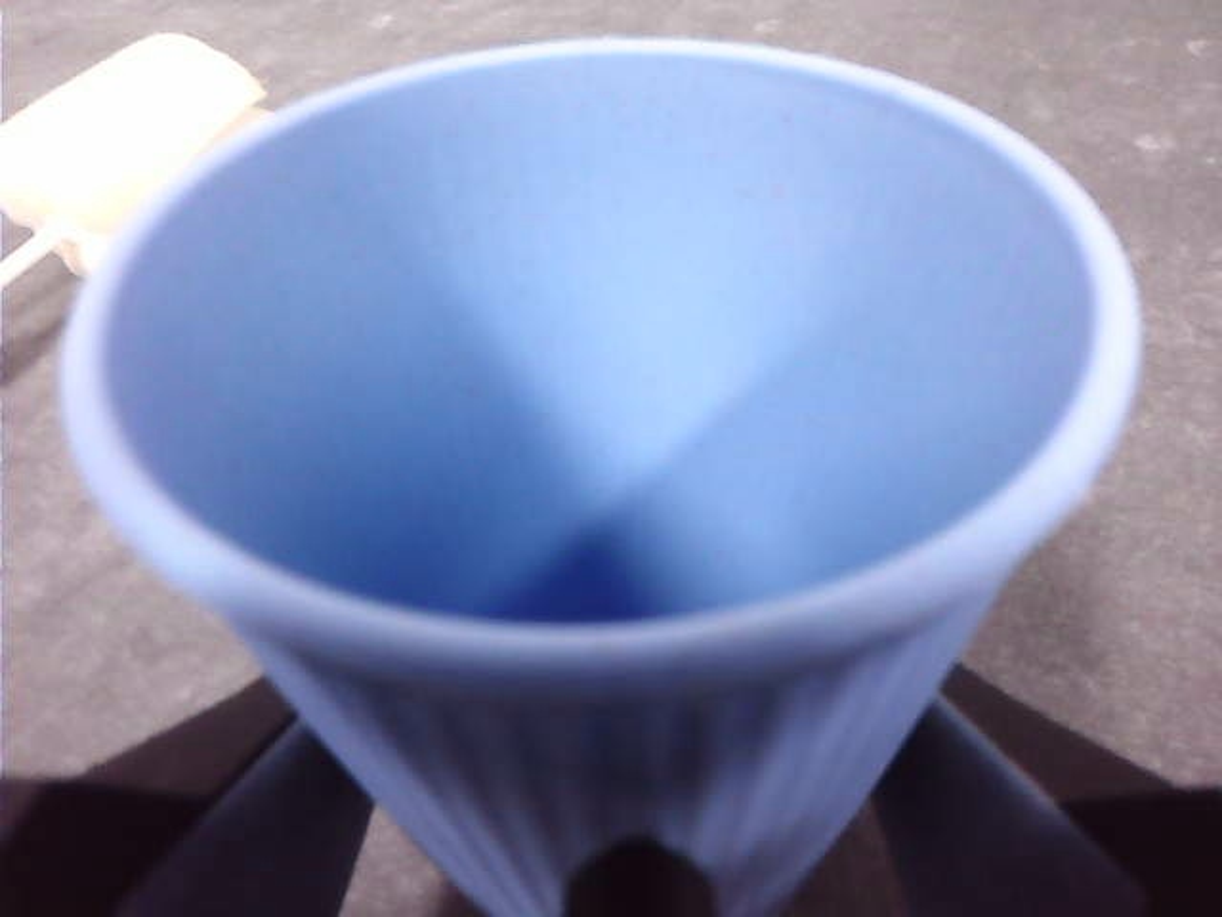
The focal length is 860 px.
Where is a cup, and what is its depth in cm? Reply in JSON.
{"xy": [604, 409], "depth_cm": 12.1}
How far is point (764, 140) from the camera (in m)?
0.097
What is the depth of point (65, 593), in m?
0.187
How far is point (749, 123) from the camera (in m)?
0.096
